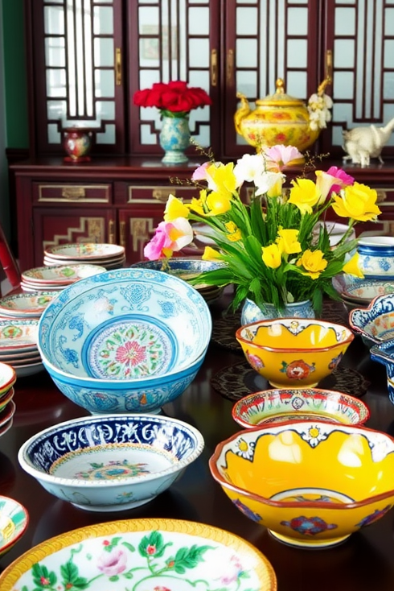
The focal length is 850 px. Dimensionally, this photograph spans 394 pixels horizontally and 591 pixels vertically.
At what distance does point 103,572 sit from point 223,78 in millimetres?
3452

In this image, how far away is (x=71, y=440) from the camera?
117 cm

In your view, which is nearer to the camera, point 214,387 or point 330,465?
point 330,465

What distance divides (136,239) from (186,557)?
3.10 m

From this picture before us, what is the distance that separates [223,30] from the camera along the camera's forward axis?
3.99 meters

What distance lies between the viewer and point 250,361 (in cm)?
140

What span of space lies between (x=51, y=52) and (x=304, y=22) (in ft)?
4.13

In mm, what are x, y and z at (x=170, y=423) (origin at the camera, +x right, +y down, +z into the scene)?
(-35, 172, 1189)

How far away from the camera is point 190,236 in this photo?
151 centimetres

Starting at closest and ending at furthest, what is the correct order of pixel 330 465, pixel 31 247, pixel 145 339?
1. pixel 330 465
2. pixel 145 339
3. pixel 31 247

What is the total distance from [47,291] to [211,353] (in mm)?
479

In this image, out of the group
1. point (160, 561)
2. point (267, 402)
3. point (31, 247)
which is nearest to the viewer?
point (160, 561)

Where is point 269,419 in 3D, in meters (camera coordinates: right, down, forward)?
(0.10, 0.17, 1.20)

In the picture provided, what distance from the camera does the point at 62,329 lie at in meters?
1.42

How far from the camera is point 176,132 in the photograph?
3.88 m

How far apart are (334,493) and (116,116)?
3.40 m

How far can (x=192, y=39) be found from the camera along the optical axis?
4.06 m

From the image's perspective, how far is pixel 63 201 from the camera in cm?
395

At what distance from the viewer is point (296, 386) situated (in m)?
1.40

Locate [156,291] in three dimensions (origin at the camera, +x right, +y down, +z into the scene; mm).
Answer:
(-68, -8, 1465)

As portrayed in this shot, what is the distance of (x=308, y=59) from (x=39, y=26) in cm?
132

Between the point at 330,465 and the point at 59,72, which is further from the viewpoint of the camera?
the point at 59,72

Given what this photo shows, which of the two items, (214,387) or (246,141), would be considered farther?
(246,141)
